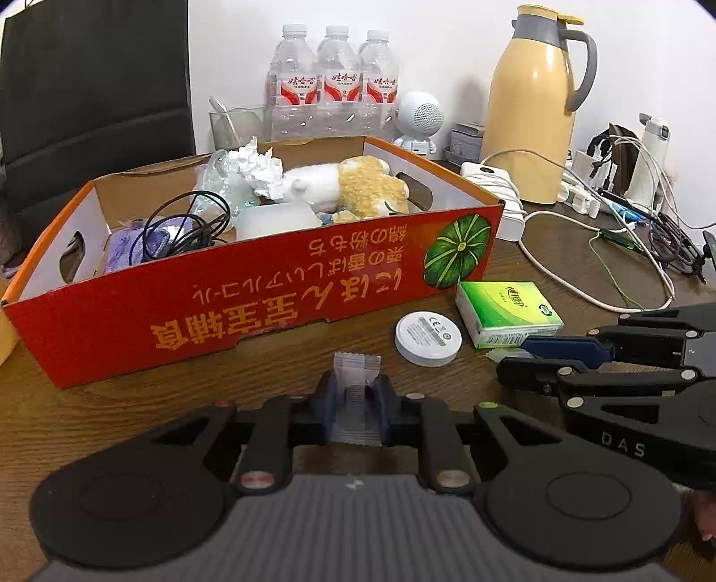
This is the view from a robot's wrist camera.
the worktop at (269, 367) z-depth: 18.1 cm
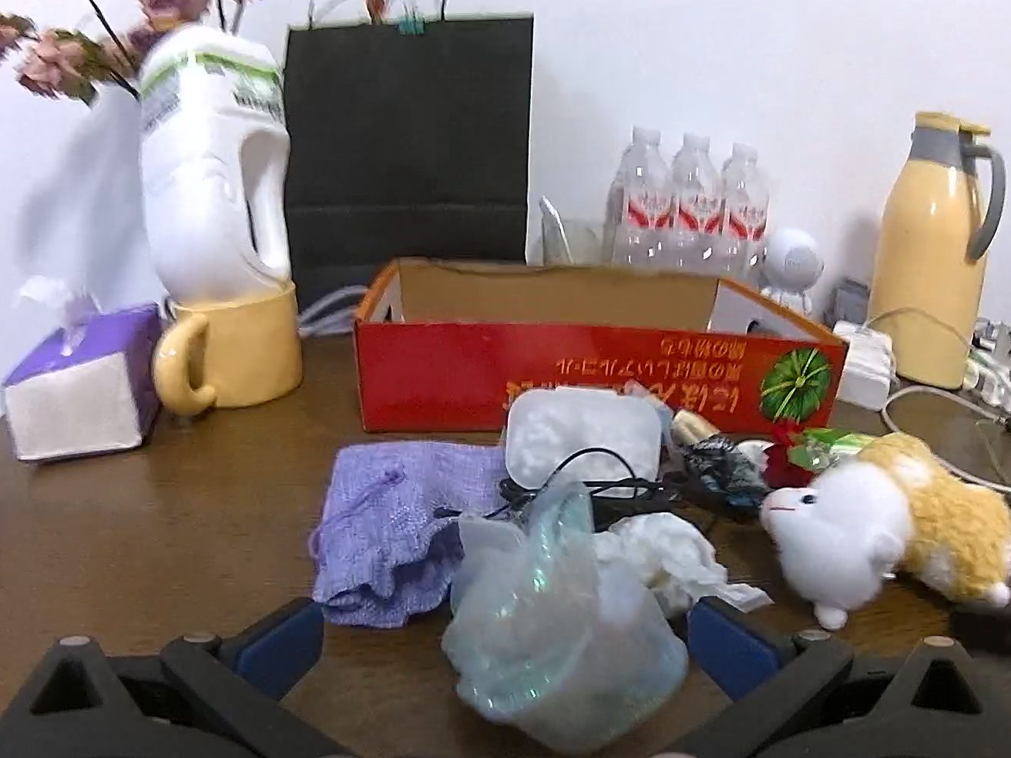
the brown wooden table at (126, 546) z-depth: 23.9 cm
